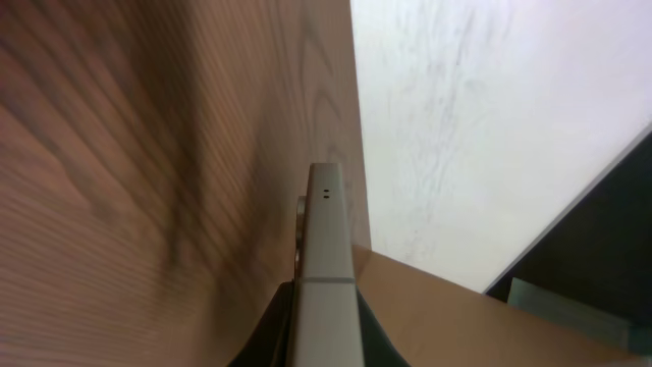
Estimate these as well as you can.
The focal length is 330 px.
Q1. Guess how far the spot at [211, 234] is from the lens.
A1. Looks like 0.310 m.

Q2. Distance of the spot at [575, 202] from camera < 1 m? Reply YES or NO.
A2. YES

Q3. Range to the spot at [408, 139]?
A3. About 0.563 m from the camera.

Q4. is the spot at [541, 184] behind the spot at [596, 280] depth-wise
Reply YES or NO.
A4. NO

